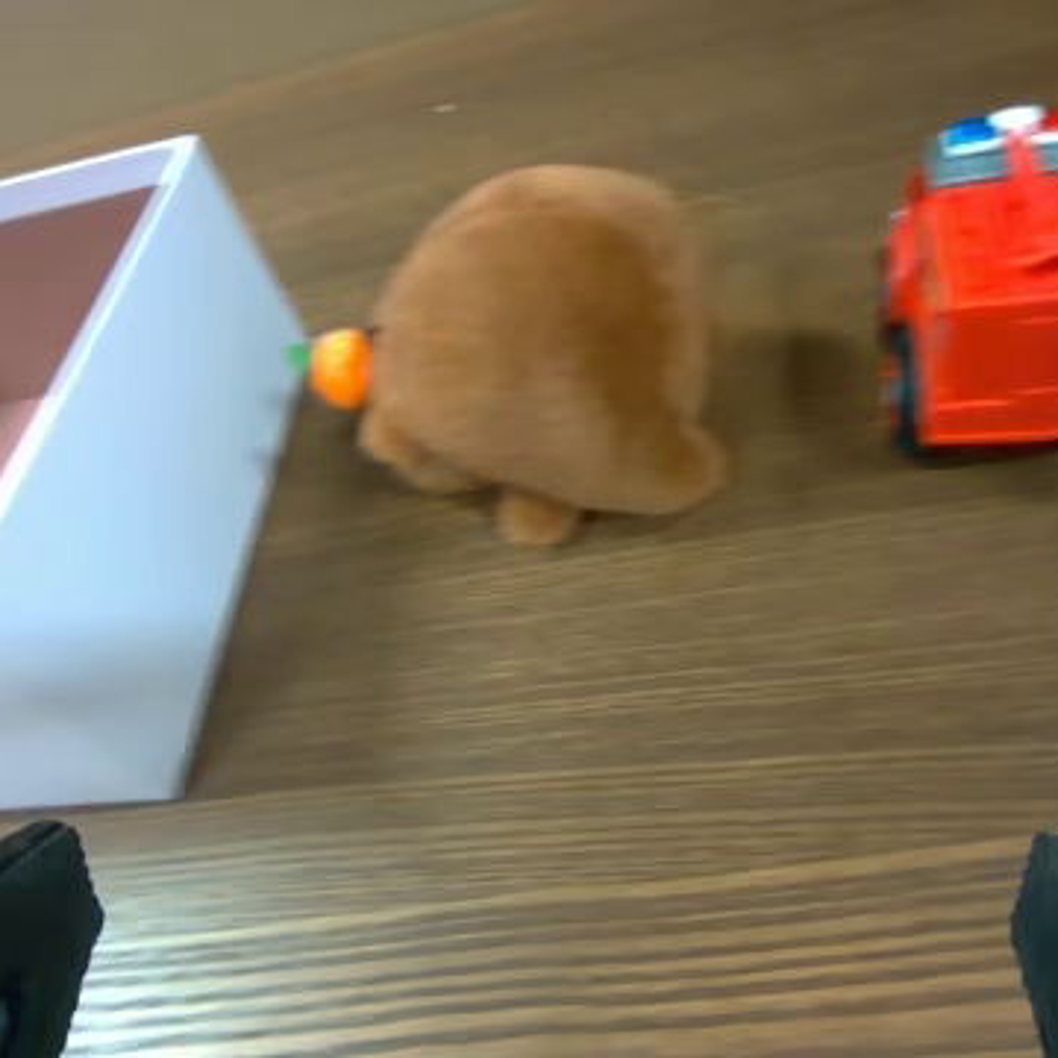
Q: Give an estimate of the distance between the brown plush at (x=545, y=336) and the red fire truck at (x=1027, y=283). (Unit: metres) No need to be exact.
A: About 0.11 m, straight-line.
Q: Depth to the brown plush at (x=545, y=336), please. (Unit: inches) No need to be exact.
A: Its depth is about 9 in.
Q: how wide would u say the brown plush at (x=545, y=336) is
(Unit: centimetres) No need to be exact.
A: I'd estimate 9 cm.
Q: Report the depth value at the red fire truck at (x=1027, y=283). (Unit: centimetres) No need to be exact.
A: About 21 cm from the camera.
